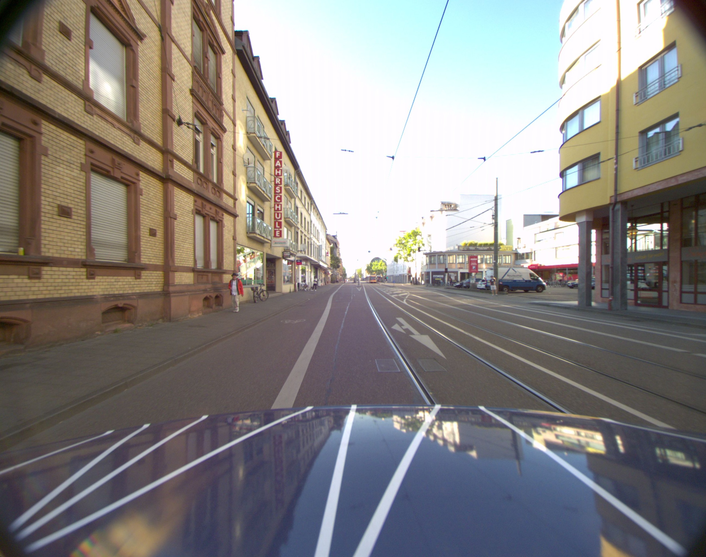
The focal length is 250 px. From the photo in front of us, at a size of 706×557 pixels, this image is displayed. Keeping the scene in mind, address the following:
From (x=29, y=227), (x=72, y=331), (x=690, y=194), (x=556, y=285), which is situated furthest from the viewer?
(x=556, y=285)

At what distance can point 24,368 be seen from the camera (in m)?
4.21

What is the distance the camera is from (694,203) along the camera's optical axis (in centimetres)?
1072

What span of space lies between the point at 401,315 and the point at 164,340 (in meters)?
8.39

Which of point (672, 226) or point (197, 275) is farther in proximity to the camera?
point (672, 226)

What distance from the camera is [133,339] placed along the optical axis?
6185 mm

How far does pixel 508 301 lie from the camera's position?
17.5m

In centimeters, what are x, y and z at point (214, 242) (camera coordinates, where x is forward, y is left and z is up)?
(1087, 613, 171)

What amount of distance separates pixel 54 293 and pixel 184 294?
11.8ft

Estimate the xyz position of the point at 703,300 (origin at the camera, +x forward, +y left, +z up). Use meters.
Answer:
(10.49, -14.76, -0.82)

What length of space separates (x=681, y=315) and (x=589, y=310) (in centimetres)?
271

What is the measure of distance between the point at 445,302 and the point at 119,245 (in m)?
15.9

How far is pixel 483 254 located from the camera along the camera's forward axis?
4616cm

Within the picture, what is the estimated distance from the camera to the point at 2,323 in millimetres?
4130

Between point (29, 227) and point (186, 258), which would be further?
point (186, 258)

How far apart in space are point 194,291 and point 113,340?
3.35 metres

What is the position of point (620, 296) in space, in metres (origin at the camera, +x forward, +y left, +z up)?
(11.27, -12.09, -0.70)

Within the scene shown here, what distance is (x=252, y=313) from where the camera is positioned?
11.3 metres

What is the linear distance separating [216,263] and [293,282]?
14.9 meters

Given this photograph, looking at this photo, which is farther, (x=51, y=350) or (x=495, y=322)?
(x=495, y=322)

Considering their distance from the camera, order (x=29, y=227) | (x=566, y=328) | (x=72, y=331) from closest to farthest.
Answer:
(x=29, y=227) < (x=72, y=331) < (x=566, y=328)

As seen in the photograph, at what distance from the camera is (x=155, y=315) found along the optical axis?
7.39 metres

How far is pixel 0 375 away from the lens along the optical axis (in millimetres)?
3900
